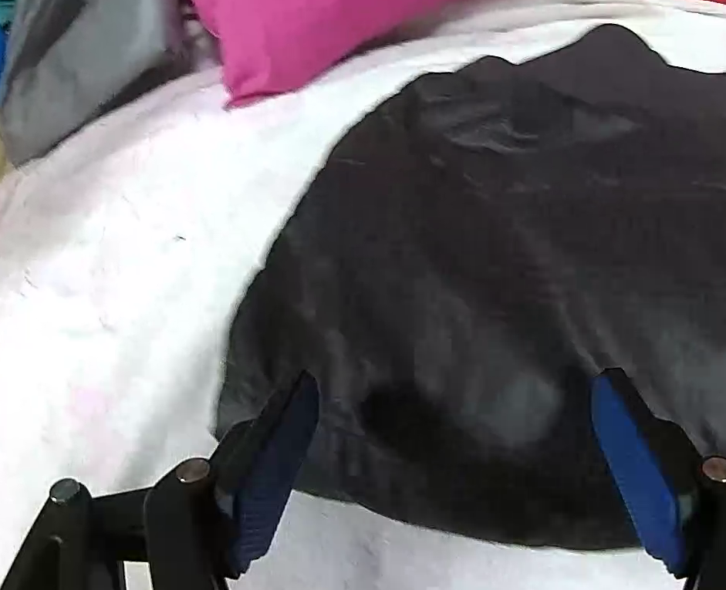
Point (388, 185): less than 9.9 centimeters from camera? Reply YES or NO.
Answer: NO
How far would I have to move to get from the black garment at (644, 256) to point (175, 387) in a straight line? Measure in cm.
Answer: about 22.3 centimeters
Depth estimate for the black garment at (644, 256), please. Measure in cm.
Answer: about 15.3 centimeters
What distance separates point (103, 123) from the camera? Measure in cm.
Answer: about 46.1 centimeters
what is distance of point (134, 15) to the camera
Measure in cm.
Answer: about 43.9 centimeters
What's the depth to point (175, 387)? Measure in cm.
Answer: about 22.8 centimeters
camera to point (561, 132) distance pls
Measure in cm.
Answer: about 21.9 centimeters
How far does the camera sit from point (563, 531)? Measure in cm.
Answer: about 13.3 centimeters
